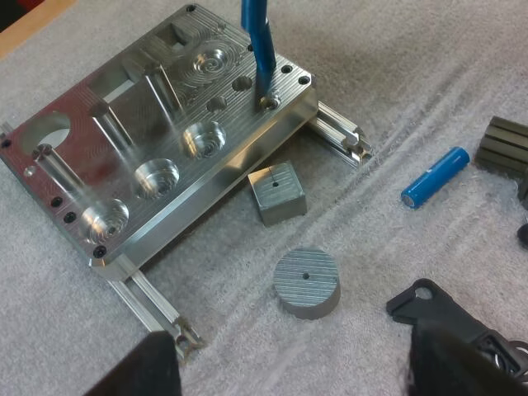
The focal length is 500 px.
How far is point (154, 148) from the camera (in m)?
0.431
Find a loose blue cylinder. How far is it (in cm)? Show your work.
Position in the image: (435, 176)
Opposite edges: (405, 204), (466, 151)
Size in pixels = sqrt((466 - 405)^2 + (204 - 151)^2) = 81 px
Real size ≈ 6.9 cm
Distance from the camera = focal length * real size / size in pixels = 500 * 6.9 / 81 = 42.6 cm
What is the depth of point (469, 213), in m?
0.415
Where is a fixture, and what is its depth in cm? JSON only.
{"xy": [149, 140], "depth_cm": 43.6}
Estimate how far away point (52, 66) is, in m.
0.600
